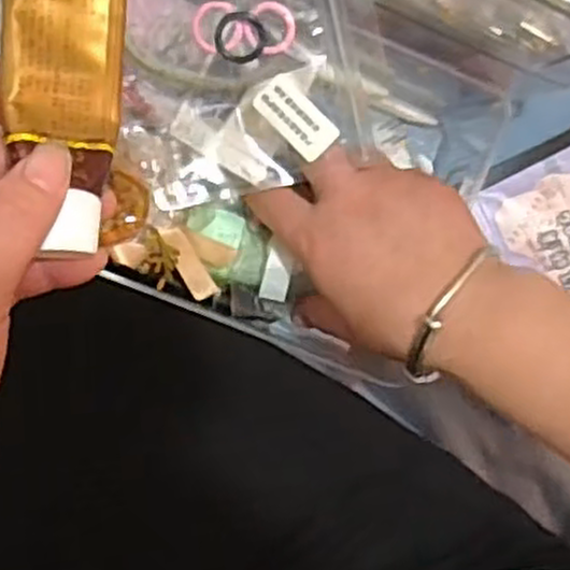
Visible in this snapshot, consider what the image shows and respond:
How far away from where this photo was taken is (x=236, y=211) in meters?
0.44

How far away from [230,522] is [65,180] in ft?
0.54

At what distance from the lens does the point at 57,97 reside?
29.3 cm

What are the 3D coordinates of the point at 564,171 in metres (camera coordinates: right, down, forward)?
(0.148, -0.062, 0.460)

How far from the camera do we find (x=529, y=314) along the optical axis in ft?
1.11

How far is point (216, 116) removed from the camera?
410 mm

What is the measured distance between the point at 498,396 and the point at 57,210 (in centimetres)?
18.4

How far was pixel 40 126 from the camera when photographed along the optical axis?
290 millimetres

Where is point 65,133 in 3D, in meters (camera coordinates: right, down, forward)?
(-0.078, -0.054, 0.294)

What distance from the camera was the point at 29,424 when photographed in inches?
14.55

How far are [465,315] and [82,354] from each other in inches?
6.64

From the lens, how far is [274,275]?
0.43 meters

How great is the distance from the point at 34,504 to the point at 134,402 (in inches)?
2.32

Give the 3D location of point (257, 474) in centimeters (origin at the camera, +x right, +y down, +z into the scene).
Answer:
(-1.2, 8.0, 36.7)

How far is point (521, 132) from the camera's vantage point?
492mm

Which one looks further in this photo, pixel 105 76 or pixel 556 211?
pixel 556 211

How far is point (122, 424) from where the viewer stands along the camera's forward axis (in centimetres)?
37.5

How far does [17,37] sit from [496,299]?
20.8 centimetres

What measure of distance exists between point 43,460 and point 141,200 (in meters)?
0.12
